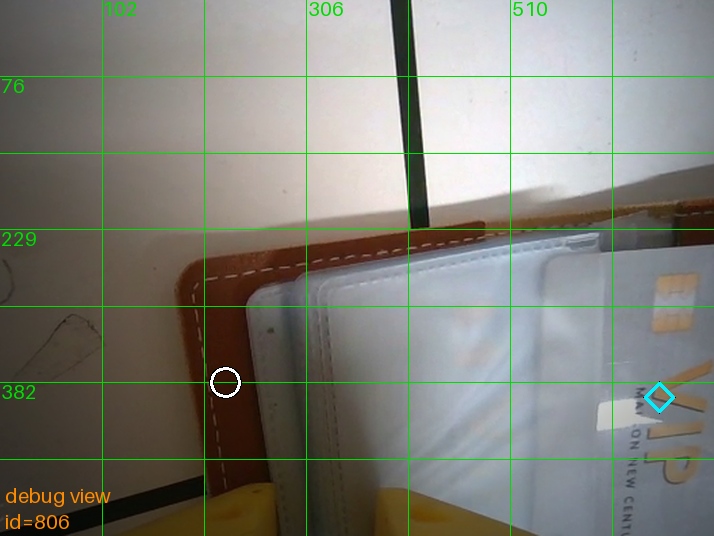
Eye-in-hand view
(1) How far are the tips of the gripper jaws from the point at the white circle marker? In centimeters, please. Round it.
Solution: 3 cm
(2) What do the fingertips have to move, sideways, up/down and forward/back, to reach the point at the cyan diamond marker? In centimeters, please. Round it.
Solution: right by 7 cm, up by 1 cm, forward by 2 cm
